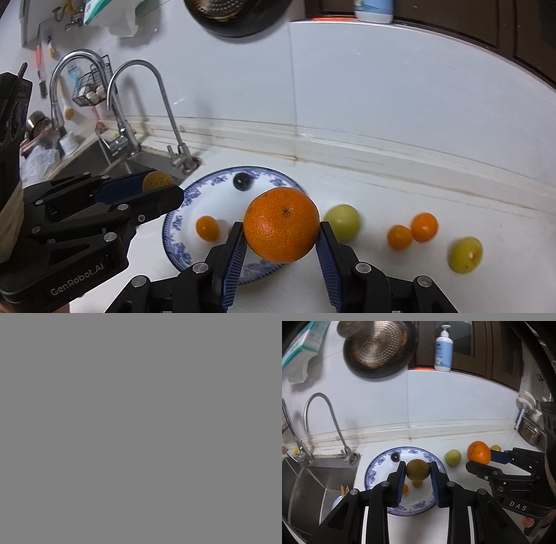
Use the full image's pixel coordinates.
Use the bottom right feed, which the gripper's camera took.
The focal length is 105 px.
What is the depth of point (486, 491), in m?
0.062
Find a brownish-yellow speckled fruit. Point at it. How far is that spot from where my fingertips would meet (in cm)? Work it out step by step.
Where the fingertips would meet: at (417, 464), depth ≈ 13.1 cm
Brownish-yellow speckled fruit: at (417, 469), depth ≈ 10.6 cm
Ahead = object depth − fingertip depth = 10.6 − 13.1 = -2.5 cm
Right of the fingertips ≈ 0.0 cm
Down from the fingertips ≈ -0.1 cm
Total distance = √(ahead² + right² + down²) = √((-2.5)² + 0.0² + (-0.1)²) = 2.5 cm
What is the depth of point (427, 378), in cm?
29.5
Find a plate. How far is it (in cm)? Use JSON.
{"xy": [371, 472], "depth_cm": 26.1}
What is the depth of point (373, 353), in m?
0.188
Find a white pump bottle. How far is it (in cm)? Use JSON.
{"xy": [443, 350], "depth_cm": 24.5}
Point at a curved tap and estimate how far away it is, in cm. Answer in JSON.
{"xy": [333, 416], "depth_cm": 21.5}
